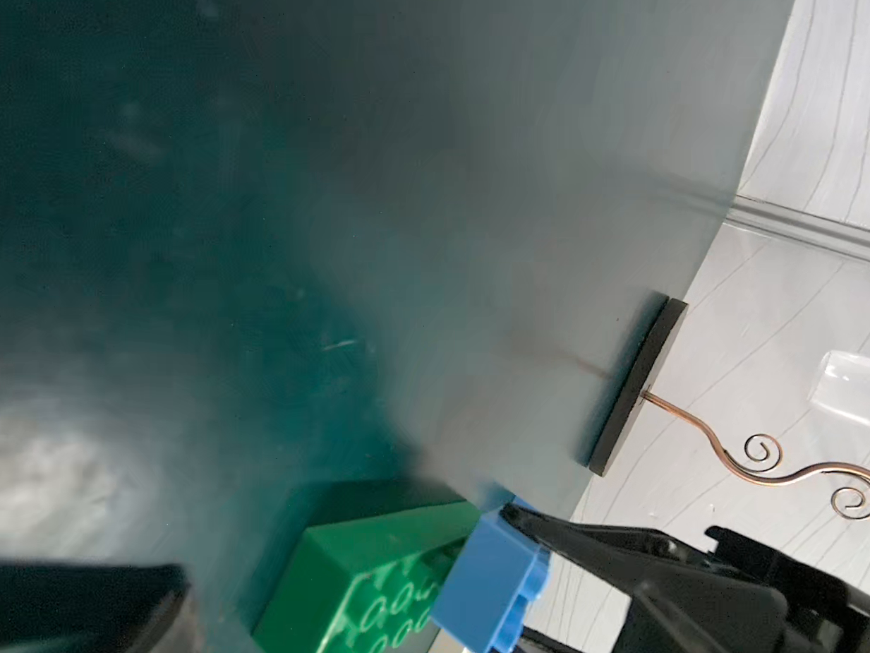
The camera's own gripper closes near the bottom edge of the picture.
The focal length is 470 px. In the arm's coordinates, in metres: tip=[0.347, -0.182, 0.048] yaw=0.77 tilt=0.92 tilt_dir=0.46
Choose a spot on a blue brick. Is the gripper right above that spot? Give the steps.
Blue brick: pixel (499, 576)
Spot straight below the gripper: (291, 513)
Offset right in the image ≈ 0.037 m
Offset up in the image ≈ -0.037 m
Image right, in the arm's axes = (cos(yaw), sin(yaw)) = (cos(0.77), sin(0.77)) = (0.718, 0.696)
Image up, in the arm's axes = (-sin(yaw), cos(yaw)) = (-0.696, 0.718)
Move = offset right × image right + offset up × image up = 0.037 × (0.718, 0.696) + (-0.037) × (-0.696, 0.718) = (0.052, -0.001) m
New position = tip + move = (0.347, -0.182) + (0.052, -0.001) = (0.399, -0.183) m
Distance to move = √(0.052² + (-0.001)²) = 0.052 m
Lined up (within 0.02 m)? 0.052 ≥ 0.02, so no
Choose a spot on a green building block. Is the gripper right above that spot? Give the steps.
Green building block: pixel (367, 570)
Spot straight below the gripper: (291, 513)
Offset right in the image ≈ 0.007 m
Offset up in the image ≈ -0.015 m
Image right, in the arm's axes = (cos(yaw), sin(yaw)) = (cos(0.77), sin(0.77)) = (0.718, 0.696)
Image up, in the arm's axes = (-sin(yaw), cos(yaw)) = (-0.696, 0.718)
Move = offset right × image right + offset up × image up = 0.007 × (0.718, 0.696) + (-0.015) × (-0.696, 0.718) = (0.015, -0.006) m
New position = tip + move = (0.347, -0.182) + (0.015, -0.006) = (0.362, -0.188) m
Distance to move = √(0.015² + (-0.006)²) = 0.016 m
Lined up (within 0.02 m)? 0.016 < 0.02, so yes
